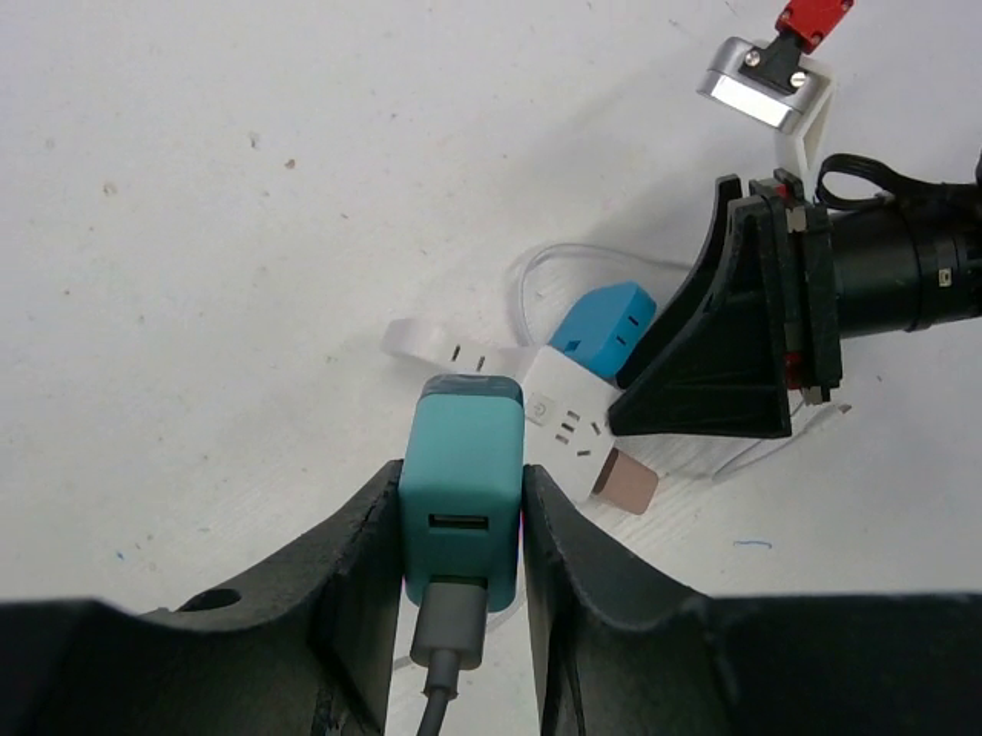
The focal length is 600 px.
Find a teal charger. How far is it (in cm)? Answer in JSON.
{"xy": [465, 456], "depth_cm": 12.8}
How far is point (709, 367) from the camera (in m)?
0.256
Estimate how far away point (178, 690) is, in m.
0.046
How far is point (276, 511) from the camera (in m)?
0.341
